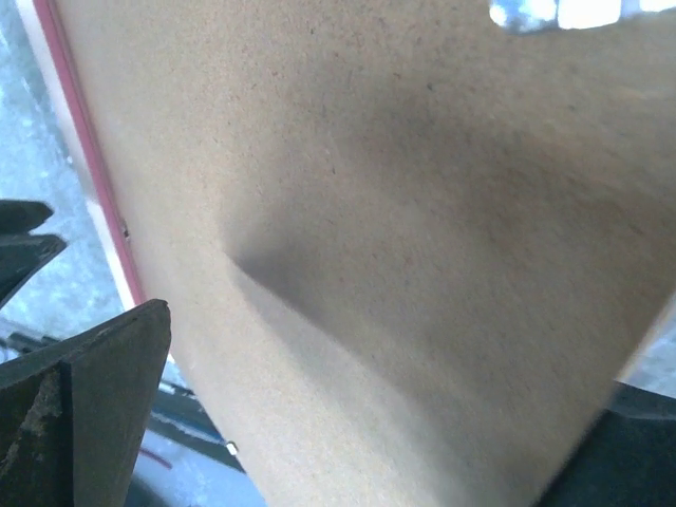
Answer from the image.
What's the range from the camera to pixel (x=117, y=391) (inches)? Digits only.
4.3

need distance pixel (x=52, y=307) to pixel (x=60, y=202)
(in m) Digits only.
0.207

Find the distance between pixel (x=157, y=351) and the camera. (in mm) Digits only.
135

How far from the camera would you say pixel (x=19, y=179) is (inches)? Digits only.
15.1

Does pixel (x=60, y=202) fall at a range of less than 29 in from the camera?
yes

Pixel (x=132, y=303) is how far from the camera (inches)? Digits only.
14.6

